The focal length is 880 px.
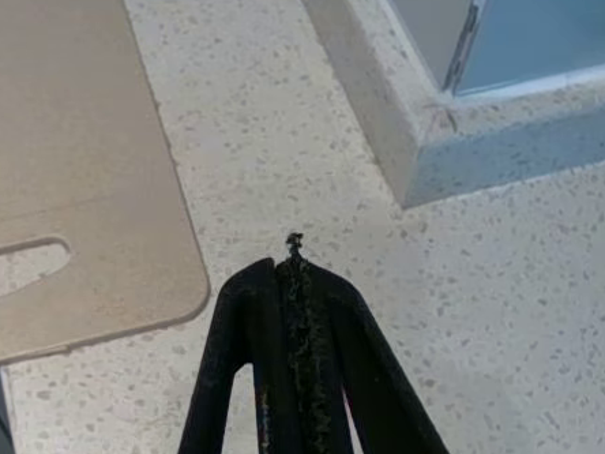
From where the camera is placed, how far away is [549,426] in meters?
0.315

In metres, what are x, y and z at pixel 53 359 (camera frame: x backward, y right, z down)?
(-0.315, -0.093, 0.048)

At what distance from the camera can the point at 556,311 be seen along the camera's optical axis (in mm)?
342

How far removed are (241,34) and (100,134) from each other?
0.276ft

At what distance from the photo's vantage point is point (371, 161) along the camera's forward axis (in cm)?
37.5

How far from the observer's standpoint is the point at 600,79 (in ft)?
1.167

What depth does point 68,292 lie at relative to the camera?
326 mm

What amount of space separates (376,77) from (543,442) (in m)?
0.151

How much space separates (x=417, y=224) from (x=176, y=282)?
99mm

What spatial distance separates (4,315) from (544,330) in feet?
0.661

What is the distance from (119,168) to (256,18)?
104mm

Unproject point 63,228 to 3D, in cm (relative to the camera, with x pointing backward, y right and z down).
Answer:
(-34.2, -9.6, 0.0)

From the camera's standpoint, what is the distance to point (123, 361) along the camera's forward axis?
318 millimetres

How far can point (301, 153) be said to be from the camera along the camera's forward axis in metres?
0.374

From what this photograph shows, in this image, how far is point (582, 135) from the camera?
36.5 cm

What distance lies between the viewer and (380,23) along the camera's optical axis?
0.359 meters

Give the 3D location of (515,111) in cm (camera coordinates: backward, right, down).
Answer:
(-34.4, 7.6, -4.2)

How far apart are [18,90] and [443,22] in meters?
0.180
